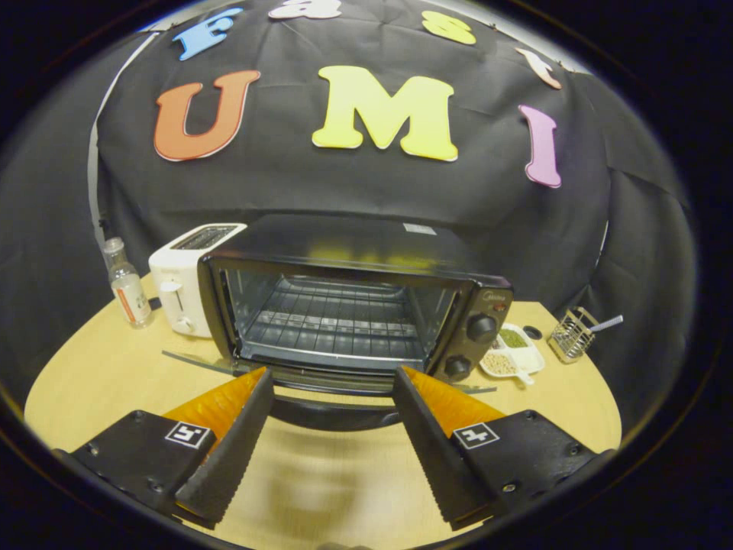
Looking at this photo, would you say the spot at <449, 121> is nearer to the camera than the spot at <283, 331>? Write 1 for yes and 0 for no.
0
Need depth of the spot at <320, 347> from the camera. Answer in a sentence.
The camera is 0.319 m from the spot at <320, 347>.
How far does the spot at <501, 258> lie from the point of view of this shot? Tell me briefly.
Estimated at 0.641 m.
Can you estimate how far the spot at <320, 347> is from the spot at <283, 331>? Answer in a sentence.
I'd say 0.059 m.
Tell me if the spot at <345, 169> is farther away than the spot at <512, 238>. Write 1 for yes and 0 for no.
0
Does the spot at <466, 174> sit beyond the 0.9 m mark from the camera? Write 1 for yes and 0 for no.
0
